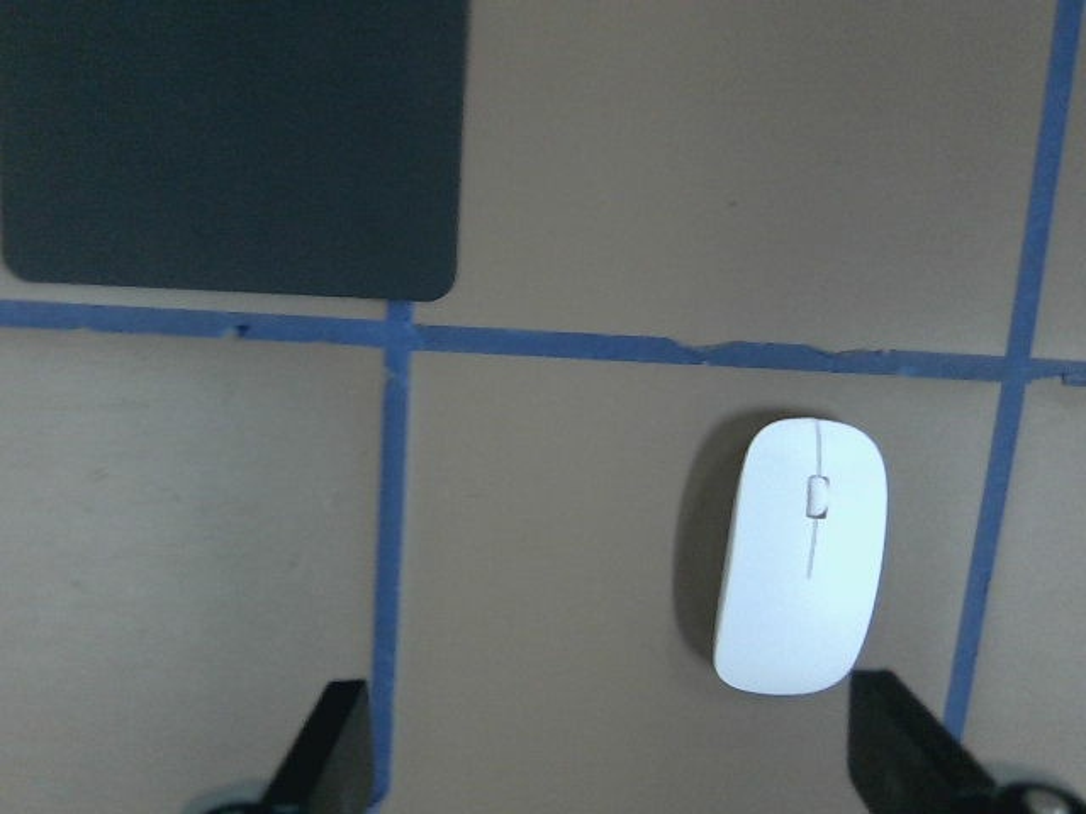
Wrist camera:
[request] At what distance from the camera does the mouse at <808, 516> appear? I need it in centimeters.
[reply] Around 28.4 centimeters.
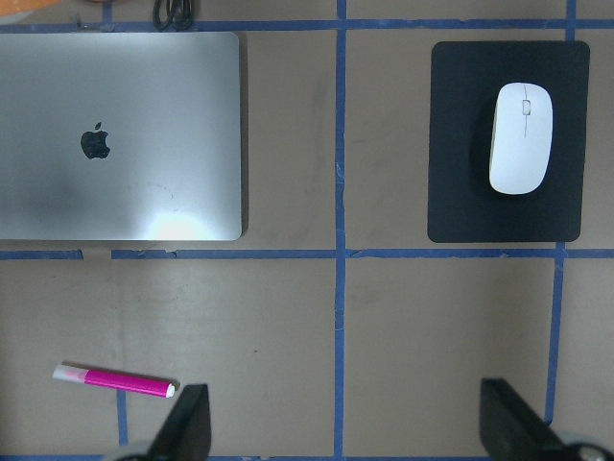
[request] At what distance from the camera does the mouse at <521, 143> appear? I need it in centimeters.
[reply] Around 43.9 centimeters.
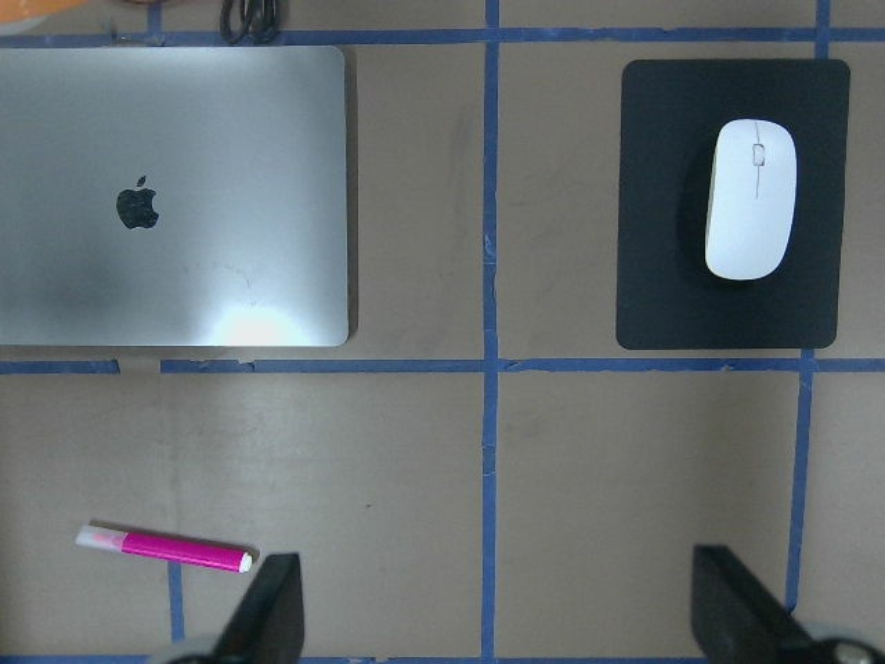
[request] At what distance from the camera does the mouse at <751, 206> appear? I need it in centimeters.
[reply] Around 43.9 centimeters.
